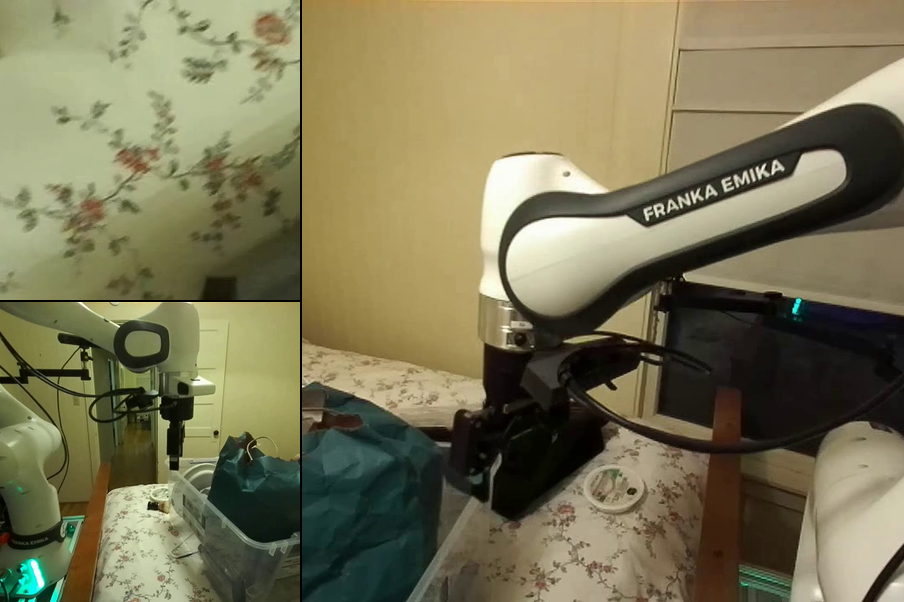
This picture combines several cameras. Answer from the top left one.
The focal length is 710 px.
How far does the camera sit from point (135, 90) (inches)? Roughly 20.2 inches from the viewpoint.
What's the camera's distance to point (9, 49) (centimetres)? Close to 51.4 centimetres.
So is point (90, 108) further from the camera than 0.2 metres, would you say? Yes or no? Yes
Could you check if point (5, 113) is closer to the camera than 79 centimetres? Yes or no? Yes
